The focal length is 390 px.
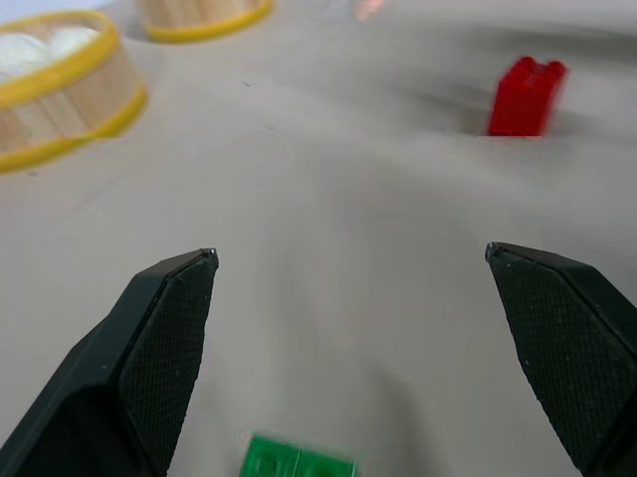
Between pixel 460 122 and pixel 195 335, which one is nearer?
pixel 195 335

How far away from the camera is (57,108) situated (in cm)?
27.9

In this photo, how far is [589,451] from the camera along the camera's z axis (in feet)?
0.213

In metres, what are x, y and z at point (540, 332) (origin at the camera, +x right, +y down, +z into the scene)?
(0.045, 0.019, 0.079)

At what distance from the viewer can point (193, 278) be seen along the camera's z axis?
84 mm

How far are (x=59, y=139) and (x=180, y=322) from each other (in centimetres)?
29.5

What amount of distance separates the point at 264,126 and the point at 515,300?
25.3cm

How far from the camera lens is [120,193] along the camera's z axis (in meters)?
0.277

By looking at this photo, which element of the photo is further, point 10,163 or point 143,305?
point 10,163

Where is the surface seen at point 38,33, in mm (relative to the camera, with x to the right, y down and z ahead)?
(-238, -176, 328)

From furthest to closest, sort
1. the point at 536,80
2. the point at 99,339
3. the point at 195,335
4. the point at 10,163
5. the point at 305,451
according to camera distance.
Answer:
1. the point at 10,163
2. the point at 536,80
3. the point at 305,451
4. the point at 195,335
5. the point at 99,339

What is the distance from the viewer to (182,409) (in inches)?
2.92

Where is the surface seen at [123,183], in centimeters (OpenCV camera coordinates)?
(-14.2, -4.2, 28.4)

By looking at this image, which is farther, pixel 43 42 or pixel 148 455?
pixel 43 42

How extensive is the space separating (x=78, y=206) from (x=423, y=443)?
264 millimetres

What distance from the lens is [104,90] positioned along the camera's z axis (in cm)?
30.1

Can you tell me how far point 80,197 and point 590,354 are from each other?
0.309 meters

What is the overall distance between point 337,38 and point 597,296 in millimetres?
393

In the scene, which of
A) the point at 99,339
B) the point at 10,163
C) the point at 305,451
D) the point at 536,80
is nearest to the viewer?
the point at 99,339

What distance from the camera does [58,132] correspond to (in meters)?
0.292

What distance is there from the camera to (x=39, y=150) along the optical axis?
0.293 meters

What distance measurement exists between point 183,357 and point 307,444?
8.8cm

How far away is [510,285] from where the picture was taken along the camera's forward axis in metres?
0.091
